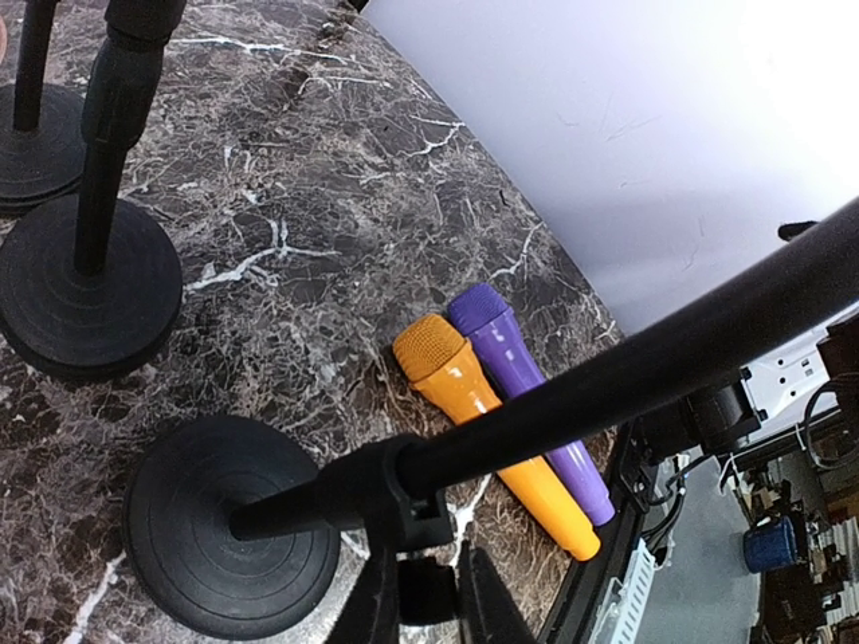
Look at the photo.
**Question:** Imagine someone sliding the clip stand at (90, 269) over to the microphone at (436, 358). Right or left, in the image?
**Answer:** right

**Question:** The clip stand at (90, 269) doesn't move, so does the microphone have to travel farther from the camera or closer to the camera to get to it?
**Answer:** closer

